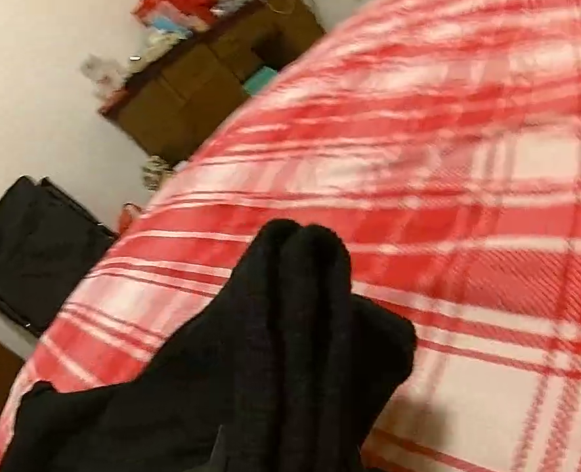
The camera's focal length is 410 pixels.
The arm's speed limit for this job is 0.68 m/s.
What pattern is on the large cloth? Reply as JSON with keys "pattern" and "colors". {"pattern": "plaid", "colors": ["red", "white"]}
Could you check if point 440,351 is closer to the camera than 8 cm? (yes/no) no
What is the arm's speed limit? The arm's speed limit is 0.68 m/s.
Compute the depth of the plaid bed near 573,273 in camera coordinates. Use centimeters. About 13.5 cm from the camera.
In this picture, how far from the camera is the spot near 304,339 (centimeters)? I'd estimate 10.0 cm.
distance camera the spot near 35,253
Use centimeters. Maybe 151.7 cm.
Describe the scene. The tilted view shows a wide surface covered in red and white cloth, with a dark, soft-looking shape in the foreground. Behind it, a brown cabinet-like piece with clutter on top stands near a pale wall. A black object is at the left edge.
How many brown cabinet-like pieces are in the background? There is one brown cabinet-like piece in the background.
